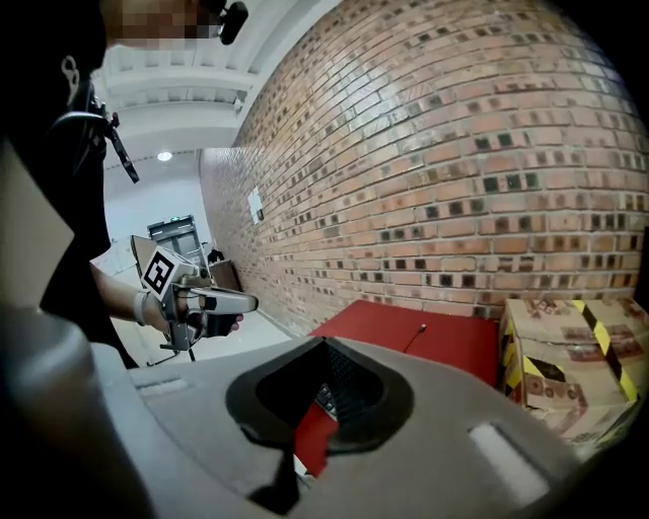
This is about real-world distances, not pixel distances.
The straight-line distance between point (220, 170) and point (440, 271) is 123.5 in.
Comparing point (216, 330) with point (220, 170), the nearer to the camera is point (216, 330).
Comparing point (407, 203) with point (208, 179), the nearer to the camera is point (407, 203).
Weighing point (231, 175) against point (298, 269) for camera distance, the nearer is point (298, 269).
Measured from the camera, point (440, 271) is 18.7 in away.
